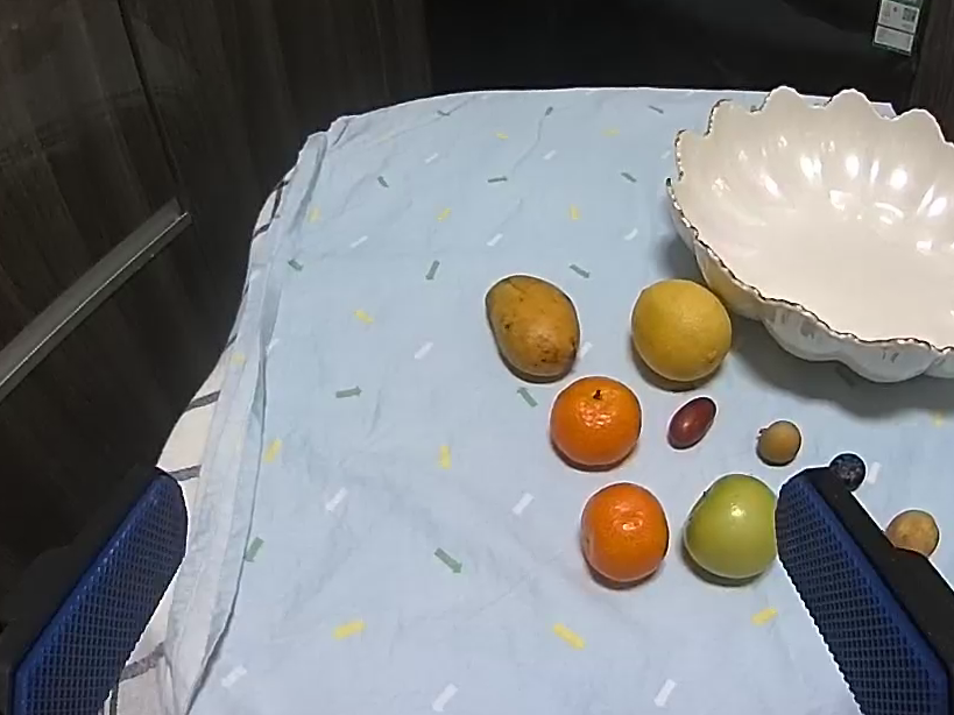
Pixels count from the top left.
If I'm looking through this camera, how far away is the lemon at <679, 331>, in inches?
The depth is 14.7 inches.

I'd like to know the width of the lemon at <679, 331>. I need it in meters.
That'd be about 0.055 meters.

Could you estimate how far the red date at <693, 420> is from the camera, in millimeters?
Roughly 362 millimeters.

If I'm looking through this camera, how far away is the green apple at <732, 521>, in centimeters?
Looks like 28.6 centimeters.

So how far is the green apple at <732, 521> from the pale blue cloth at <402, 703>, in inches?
6.5 inches or so.

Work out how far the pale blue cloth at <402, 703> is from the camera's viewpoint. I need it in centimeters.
Estimated at 26.7 centimeters.

